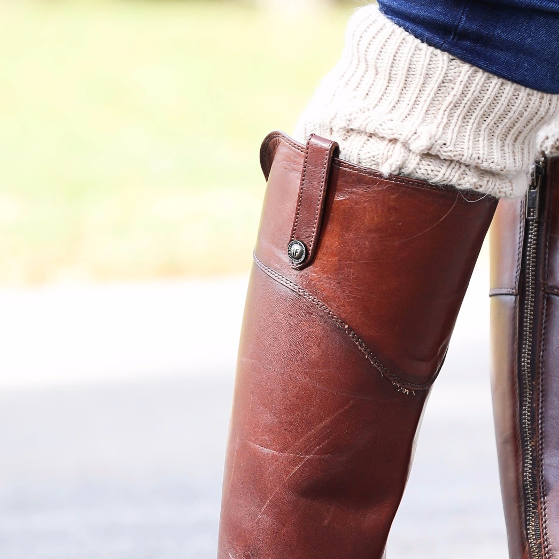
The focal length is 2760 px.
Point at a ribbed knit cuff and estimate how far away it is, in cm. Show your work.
Location: (426, 113)
Endpoints: (324, 77), (536, 150)
Size in the image = sqrt((536 - 324)^2 + (150 - 77)^2) = 224 px
Actual size ≈ 11.9 cm
Depth = focal length * actual size / size in the image = 2760 * 11.9 / 224 = 146.6 cm
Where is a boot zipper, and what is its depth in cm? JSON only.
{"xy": [536, 524], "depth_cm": 158.0}
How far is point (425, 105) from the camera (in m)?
1.459
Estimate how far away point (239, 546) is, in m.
1.529
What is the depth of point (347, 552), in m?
1.514
